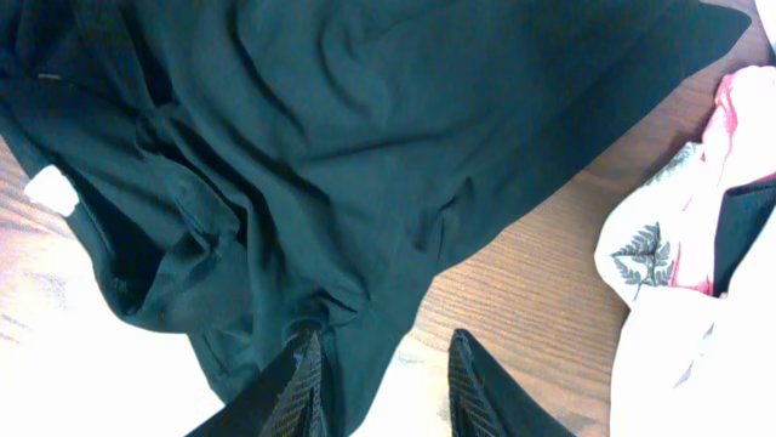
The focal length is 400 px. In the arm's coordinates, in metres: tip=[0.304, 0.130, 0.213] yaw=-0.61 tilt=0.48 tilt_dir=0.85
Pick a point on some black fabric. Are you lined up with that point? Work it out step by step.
Black fabric: at (749, 199)
Going straight down, the gripper lands at: (369, 273)
Offset right in the picture ≈ 0.285 m
Offset up in the picture ≈ 0.059 m
Picture right, in the arm's axes = (cos(yaw), sin(yaw)) = (cos(-0.61), sin(-0.61)) = (0.820, -0.573)
Picture up, in the arm's axes = (-sin(yaw), cos(yaw)) = (0.573, 0.820)
Move = offset right · picture right + offset up · picture up = 0.285 · (0.820, -0.573) + 0.059 · (0.573, 0.820) = (0.268, -0.115) m
Goal = tip + move = (0.304, 0.130) + (0.268, -0.115) = (0.572, 0.015) m
Length of the move = √(0.268² + (-0.115)²) = 0.292 m
Lined up (within 0.02 m)? 0.292 ≥ 0.02, so no
